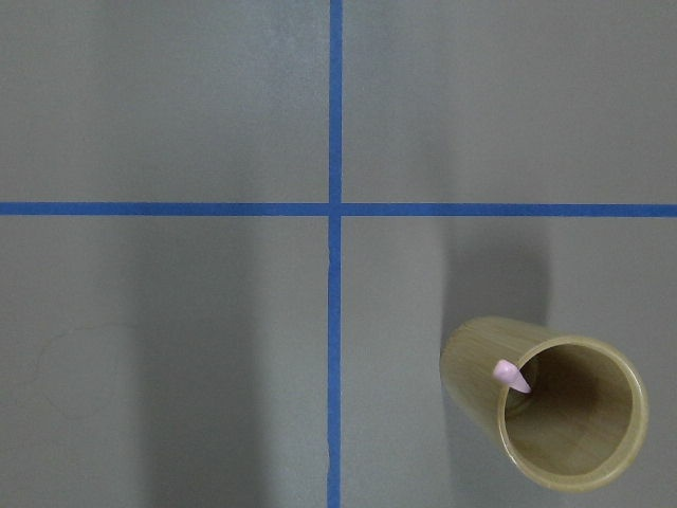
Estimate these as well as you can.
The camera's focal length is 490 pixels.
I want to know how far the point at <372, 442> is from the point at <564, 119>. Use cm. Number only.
29.9

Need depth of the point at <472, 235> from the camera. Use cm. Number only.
38.9

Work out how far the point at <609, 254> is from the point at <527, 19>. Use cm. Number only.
20.0

